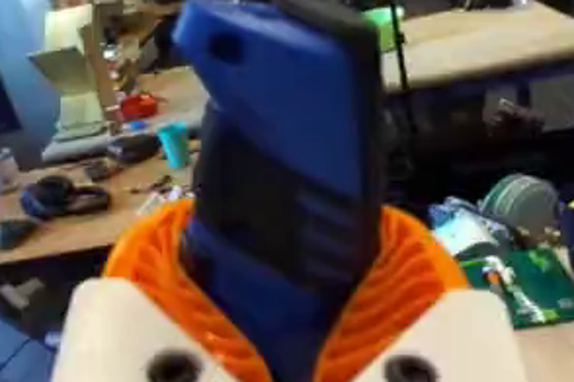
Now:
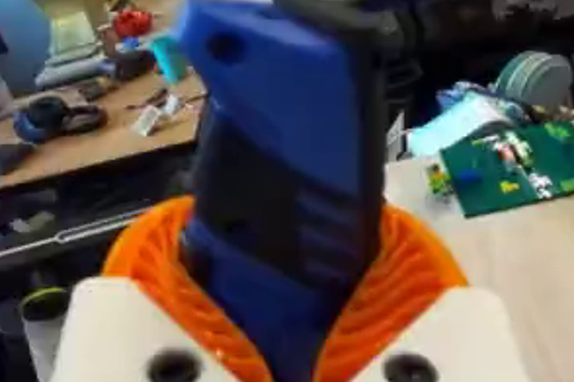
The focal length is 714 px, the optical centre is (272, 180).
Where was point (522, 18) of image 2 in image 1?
[511, 125]
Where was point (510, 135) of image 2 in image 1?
[496, 260]
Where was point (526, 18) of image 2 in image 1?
[515, 126]
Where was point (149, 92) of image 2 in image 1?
[153, 178]
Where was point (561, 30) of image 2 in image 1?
[548, 142]
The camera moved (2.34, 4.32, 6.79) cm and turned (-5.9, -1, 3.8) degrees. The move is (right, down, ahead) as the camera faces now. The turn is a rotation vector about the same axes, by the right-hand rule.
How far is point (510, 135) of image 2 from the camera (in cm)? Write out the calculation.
In image 1: (496, 260)
Lens distortion: small
Corrected for the turn = (496, 260) rotated by (5.9, 1, -3.8) degrees = (511, 171)
Disparity in y = 171 - 135 = 36 px
Pixels from centre = 171 - 180 = -9 px
Depth = (focal length * move down - pixels from centre * move ahead) / disparity = (714 * 4.32 - (-9) * 6.79) / 36 = (3084.48 - (-61.11)) / 36 = 3145.59 / 36 = 87.4 cm
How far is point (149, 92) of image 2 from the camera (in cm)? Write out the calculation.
In image 1: (153, 178)
Lens distortion: small
Corrected for the turn = (153, 178) rotated by (5.9, 1, -3.8) degrees = (163, 112)
Disparity in y = 112 - 92 = 20 px
Pixels from centre = 112 - 180 = -68 px
Depth = (focal length * move down - pixels from centre * move ahead) / disparity = (714 * 4.32 - (-68) * 6.79) / 20 = (3084.48 - (-461.72)) / 20 = 3546.2 / 20 = 177.3 cm
